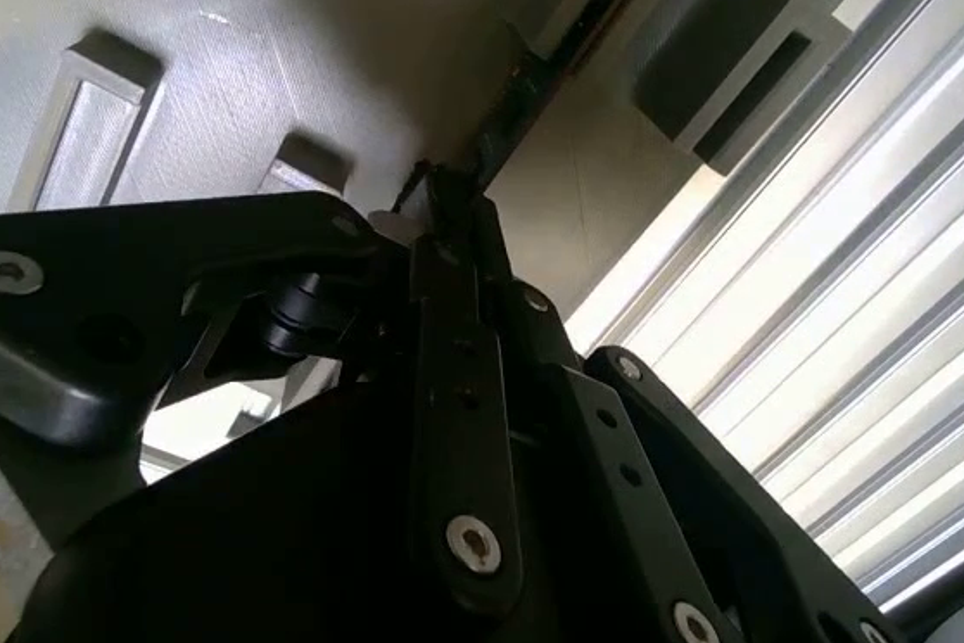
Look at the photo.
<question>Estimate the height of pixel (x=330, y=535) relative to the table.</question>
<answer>Approx. 105 mm.</answer>
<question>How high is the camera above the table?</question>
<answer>Approx. 150 mm.</answer>
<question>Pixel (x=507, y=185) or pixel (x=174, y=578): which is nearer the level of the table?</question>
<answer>Pixel (x=507, y=185).</answer>
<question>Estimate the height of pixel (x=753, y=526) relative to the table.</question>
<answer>Approx. 93 mm.</answer>
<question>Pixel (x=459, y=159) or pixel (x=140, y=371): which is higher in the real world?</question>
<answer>Pixel (x=140, y=371).</answer>
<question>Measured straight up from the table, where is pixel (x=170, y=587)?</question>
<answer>Approx. 115 mm.</answer>
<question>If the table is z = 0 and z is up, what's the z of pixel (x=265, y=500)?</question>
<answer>Approx. 103 mm.</answer>
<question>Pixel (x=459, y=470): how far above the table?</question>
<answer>Approx. 100 mm.</answer>
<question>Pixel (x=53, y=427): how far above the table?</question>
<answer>Approx. 101 mm.</answer>
